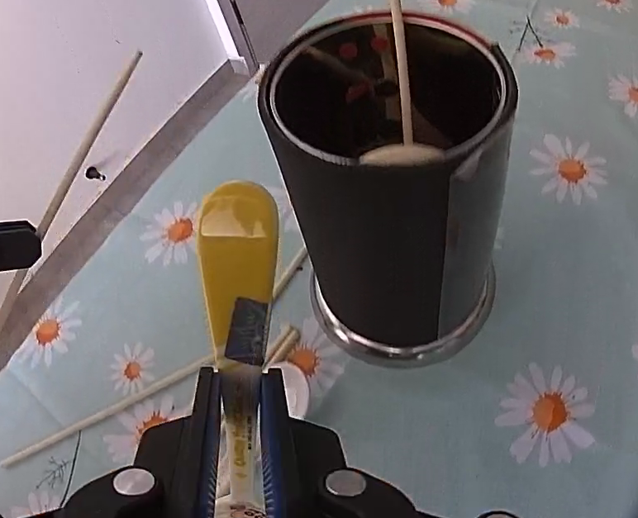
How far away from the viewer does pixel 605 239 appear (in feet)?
1.03

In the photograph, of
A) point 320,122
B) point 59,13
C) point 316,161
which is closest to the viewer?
point 316,161

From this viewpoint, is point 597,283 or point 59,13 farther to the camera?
point 59,13

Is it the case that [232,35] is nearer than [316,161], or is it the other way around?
[316,161]

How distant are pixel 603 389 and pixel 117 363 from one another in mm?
317

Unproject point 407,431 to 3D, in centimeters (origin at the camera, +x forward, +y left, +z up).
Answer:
(27.3, -5.2, -9.6)

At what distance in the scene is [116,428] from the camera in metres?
0.30

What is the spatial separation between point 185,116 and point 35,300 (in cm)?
85.6

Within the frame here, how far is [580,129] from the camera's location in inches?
14.50

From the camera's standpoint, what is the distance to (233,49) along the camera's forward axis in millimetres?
1847

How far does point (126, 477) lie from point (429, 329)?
0.22 m

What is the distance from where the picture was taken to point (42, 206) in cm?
145.6

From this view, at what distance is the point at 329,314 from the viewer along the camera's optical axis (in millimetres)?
313

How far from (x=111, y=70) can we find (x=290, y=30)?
2.045ft

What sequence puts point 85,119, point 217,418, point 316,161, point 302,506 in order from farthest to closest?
point 85,119 → point 316,161 → point 217,418 → point 302,506

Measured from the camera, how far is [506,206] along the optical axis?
1.124 feet

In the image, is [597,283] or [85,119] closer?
[597,283]

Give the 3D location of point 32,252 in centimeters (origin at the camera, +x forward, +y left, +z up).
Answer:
(19.9, 12.6, 0.3)

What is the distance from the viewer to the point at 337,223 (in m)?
0.21

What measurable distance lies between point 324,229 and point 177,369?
160mm

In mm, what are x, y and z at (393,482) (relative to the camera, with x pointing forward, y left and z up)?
(259, -44, -122)

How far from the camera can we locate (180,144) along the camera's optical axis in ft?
5.62

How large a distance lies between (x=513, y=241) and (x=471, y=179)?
171 mm
